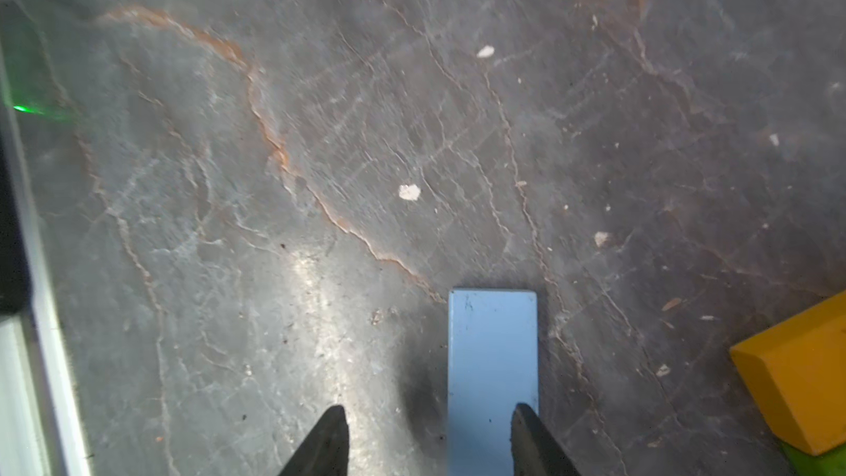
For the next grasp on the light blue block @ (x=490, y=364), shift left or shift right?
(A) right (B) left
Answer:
(A) right
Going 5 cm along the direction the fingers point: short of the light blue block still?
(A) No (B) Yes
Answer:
(A) No
